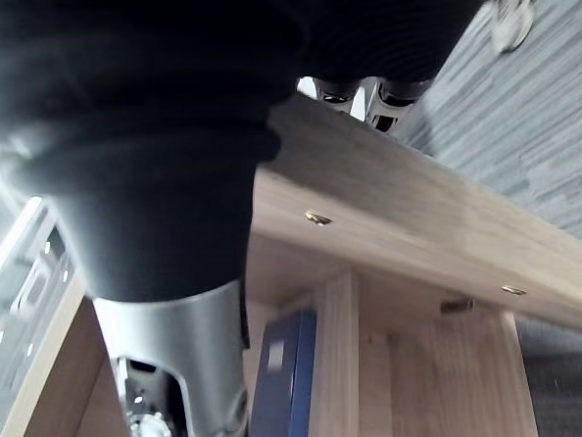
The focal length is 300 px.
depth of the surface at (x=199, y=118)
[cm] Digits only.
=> 8.5
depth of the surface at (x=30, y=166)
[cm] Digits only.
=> 8.3
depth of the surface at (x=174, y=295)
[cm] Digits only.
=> 10.8
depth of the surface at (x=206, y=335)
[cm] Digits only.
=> 11.6
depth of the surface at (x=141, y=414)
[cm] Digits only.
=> 13.4
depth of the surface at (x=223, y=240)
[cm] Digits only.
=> 11.1
